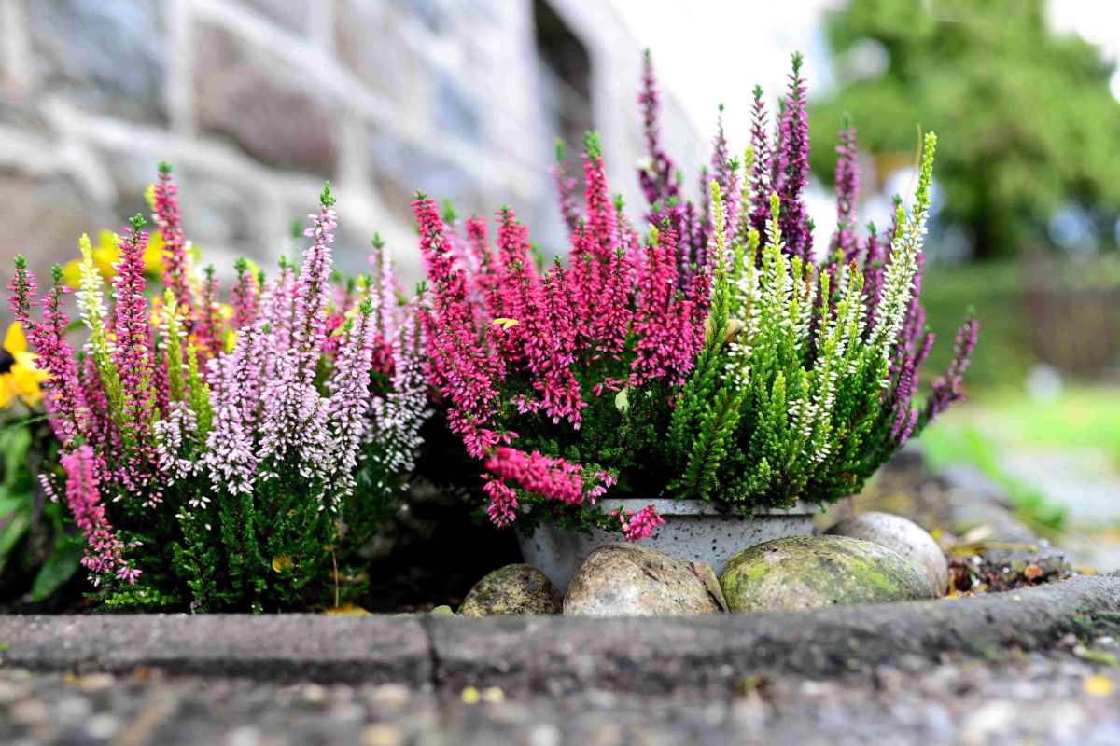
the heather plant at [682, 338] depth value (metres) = 0.93
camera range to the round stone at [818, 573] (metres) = 0.89
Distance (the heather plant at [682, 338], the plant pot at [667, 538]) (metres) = 0.15
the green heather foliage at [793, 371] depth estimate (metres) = 0.94
